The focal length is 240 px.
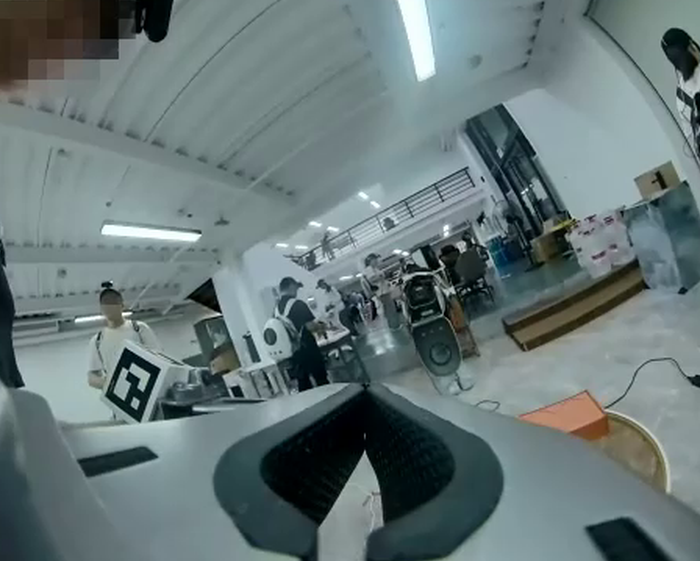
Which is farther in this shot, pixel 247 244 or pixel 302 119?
pixel 247 244

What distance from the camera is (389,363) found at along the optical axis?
10.417 ft

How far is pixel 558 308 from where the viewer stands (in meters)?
1.984

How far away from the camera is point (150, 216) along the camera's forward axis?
92.87 inches

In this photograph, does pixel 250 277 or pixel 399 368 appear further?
pixel 250 277

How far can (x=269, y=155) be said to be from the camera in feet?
7.897

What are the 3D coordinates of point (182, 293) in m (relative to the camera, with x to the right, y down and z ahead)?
(-3.667, 0.300, 4.574)

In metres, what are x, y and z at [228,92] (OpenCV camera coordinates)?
(-0.986, -1.470, 1.445)

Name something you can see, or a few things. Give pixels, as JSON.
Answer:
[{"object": "brick", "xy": [566, 418]}]

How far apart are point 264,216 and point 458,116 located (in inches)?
126.19

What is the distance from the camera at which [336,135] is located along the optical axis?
2.484 m

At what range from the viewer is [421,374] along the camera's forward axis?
8.964 ft

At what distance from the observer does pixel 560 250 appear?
10.911 ft

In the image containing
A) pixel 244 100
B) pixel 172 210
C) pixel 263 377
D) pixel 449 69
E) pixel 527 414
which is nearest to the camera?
pixel 527 414

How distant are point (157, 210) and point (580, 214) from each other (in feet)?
19.557

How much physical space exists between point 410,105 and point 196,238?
3147 millimetres

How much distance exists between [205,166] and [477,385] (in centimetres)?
333.1

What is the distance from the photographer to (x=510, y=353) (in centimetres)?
200.5
